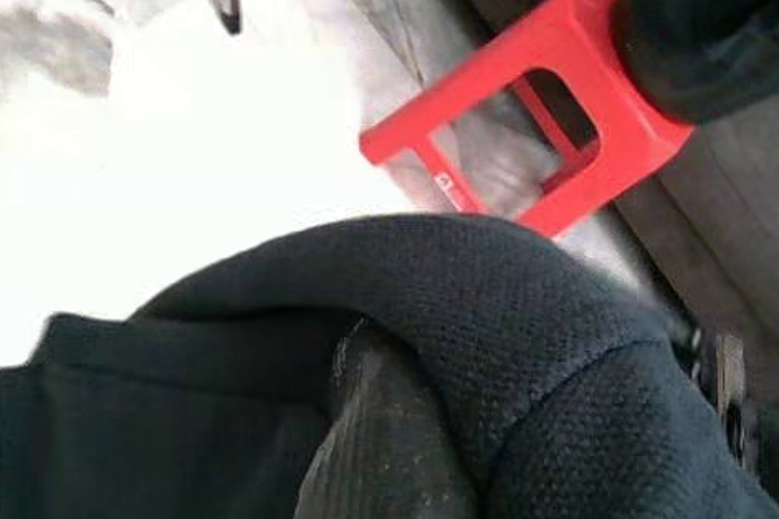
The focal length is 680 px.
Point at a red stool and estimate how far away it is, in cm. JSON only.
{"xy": [566, 37], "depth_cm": 85.9}
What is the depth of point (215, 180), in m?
0.946
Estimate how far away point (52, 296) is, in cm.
78.8
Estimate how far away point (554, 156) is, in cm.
138.2
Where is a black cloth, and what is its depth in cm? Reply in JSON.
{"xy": [642, 486], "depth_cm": 5.8}
